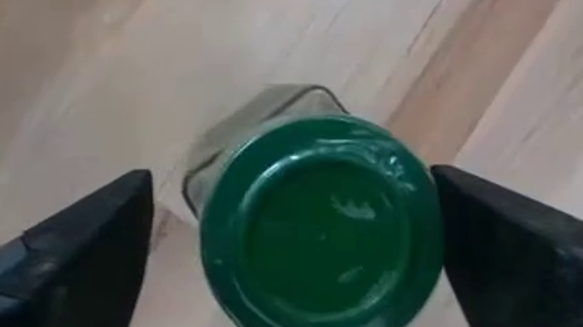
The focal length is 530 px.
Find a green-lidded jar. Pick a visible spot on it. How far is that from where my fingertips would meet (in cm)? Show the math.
Where the fingertips would meet: at (284, 189), depth ~ 11.0 cm
Green-lidded jar: at (309, 191), depth ~ 9.3 cm
Forward = object depth - fingertip depth = 9.3 - 11.0 = -1.7 cm
Right of the fingertips ~ 0.3 cm
Down from the fingertips ~ -0.2 cm
Total distance = sqrt(forward**2 + right**2 + down**2) = sqrt((-1.7)**2 + 0.3**2 + (-0.2)**2) = 1.7 cm
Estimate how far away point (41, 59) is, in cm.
19.9
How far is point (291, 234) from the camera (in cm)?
9.3
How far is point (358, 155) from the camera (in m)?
0.093
